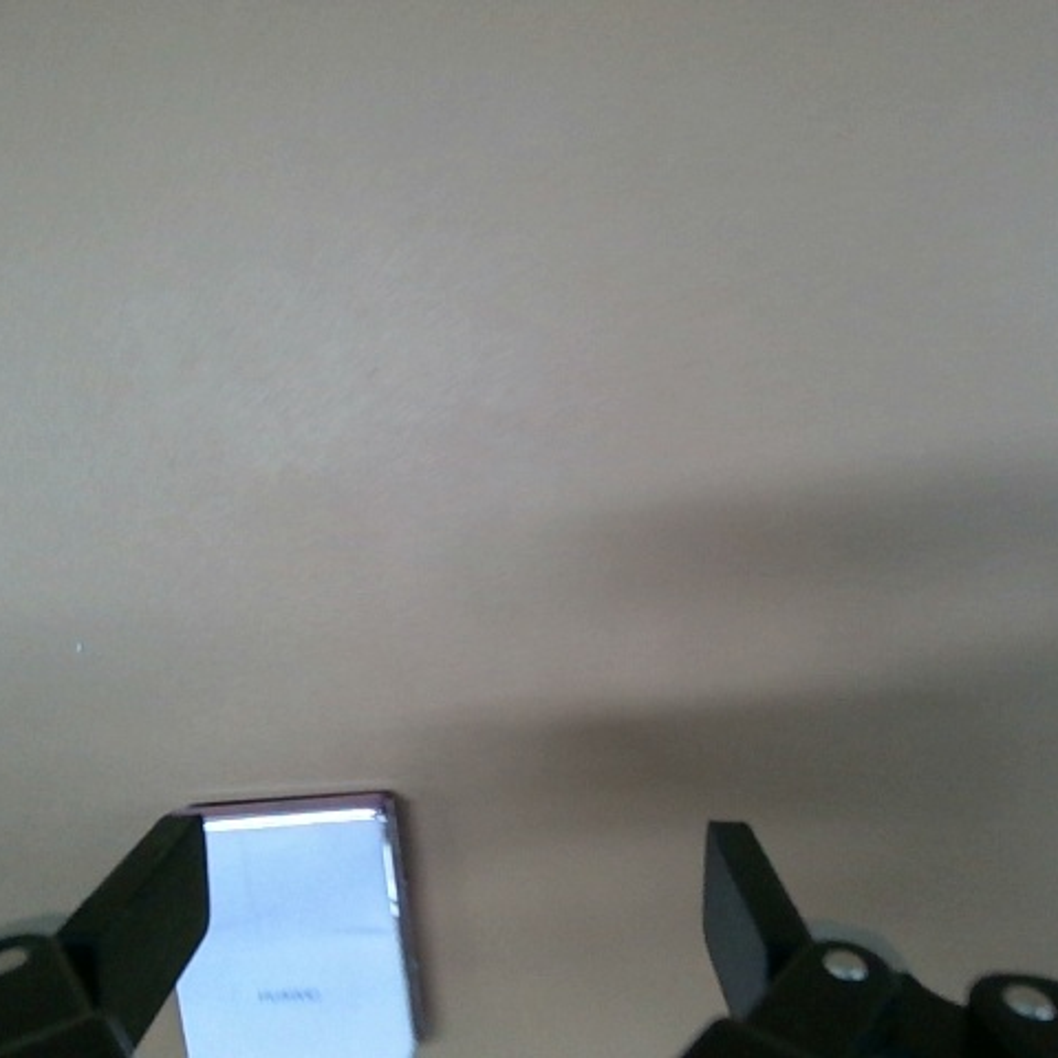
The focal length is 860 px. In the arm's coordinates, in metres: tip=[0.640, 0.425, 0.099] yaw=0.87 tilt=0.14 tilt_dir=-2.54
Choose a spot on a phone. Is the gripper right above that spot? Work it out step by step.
Phone: at (303, 970)
Going straight down, the gripper lands at: (526, 703)
Gap right in the picture ≈ -0.069 m
Gap up in the picture ≈ -0.083 m
Picture right, in the arm's axes = (cos(yaw), sin(yaw)) = (cos(0.87), sin(0.87)) = (0.645, 0.764)
Picture up, in the arm's axes = (-sin(yaw), cos(yaw)) = (-0.764, 0.645)
Move = gap right × picture right + gap up × picture up = -0.069 × (0.645, 0.764) + (-0.083) × (-0.764, 0.645) = (0.019, -0.106) m
Target = tip + move = (0.640, 0.425) + (0.019, -0.106) = (0.659, 0.319) m
Distance to move = √(0.019² + (-0.106)²) = 0.108 m
Lined up (within 0.02 m)? 0.108 ≥ 0.02, so no
